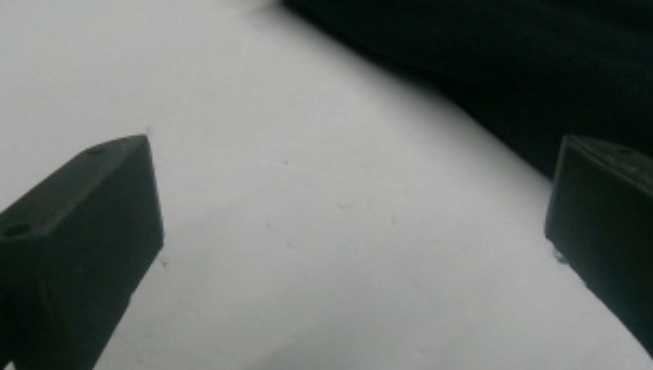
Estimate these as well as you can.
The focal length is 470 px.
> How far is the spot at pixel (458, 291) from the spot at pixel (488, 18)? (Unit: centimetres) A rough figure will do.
13 centimetres
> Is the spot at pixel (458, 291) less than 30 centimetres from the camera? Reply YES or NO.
YES
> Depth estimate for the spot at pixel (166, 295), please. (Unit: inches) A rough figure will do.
5 inches
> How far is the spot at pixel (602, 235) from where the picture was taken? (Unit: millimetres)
82 millimetres
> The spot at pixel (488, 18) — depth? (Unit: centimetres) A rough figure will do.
20 centimetres
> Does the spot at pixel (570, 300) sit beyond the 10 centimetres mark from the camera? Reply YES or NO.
YES
